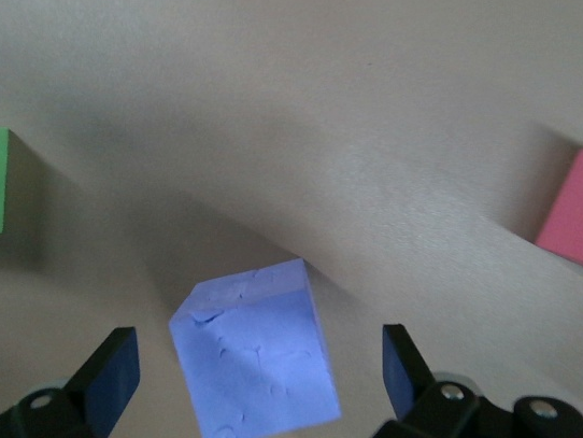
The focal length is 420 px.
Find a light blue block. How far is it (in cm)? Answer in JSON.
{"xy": [246, 330], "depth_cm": 17.6}
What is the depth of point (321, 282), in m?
0.235
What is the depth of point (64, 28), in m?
0.230
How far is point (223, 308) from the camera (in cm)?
17.7
